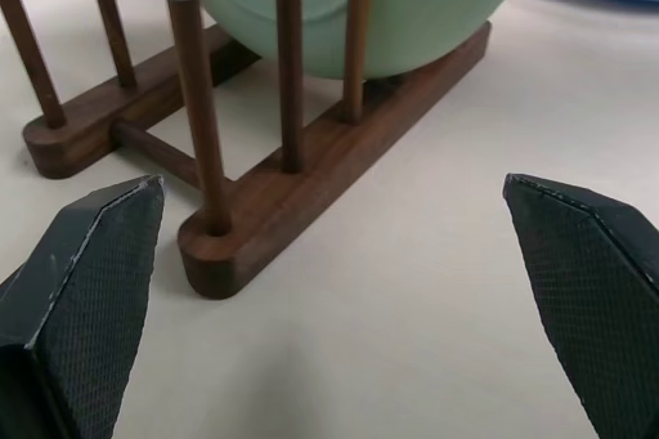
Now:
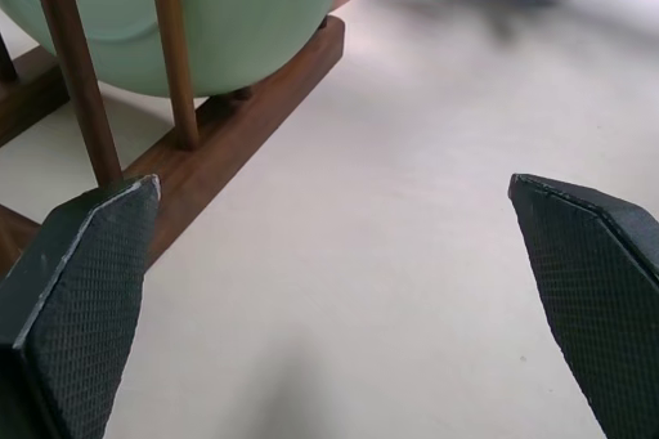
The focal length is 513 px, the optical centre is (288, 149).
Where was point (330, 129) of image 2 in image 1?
[475, 121]
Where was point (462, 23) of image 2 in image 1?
[611, 33]
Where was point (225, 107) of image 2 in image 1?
[383, 90]
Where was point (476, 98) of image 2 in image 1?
[626, 105]
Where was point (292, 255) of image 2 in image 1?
[443, 227]
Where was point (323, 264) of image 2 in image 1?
[472, 238]
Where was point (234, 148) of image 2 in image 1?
[390, 128]
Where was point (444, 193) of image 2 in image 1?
hidden
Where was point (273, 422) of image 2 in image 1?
[430, 363]
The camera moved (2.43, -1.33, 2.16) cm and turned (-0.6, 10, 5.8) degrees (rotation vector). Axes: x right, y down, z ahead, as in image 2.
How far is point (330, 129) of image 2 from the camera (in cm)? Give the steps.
Same point in image 1: (475, 121)
Lens distortion: small
Corrected for the turn = (475, 121) rotated by (0.6, -10, -5.8) degrees = (375, 103)
Disparity in x = 375 - 330 = 45 px
Pixels from centre = 375 - 288 = 87 px
Depth = (focal length * move right - pixels from centre * move ahead) / disparity = (513 * 2.43 - 87 * 2.16) / 45 = (1246.59 - 187.92) / 45 = 1058.67 / 45 = 23.5 cm
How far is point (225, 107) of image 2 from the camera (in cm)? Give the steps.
Same point in image 1: (383, 90)
Lens distortion: small
Corrected for the turn = (383, 90) rotated by (0.6, -10, -5.8) degrees = (286, 81)
Disparity in x = 286 - 225 = 61 px
Pixels from centre = 286 - 288 = -2 px
Depth = (focal length * move right - pixels from centre * move ahead) / disparity = (513 * 2.43 - (-2) * 2.16) / 61 = (1246.59 - (-4.32)) / 61 = 1250.91 / 61 = 20.5 cm
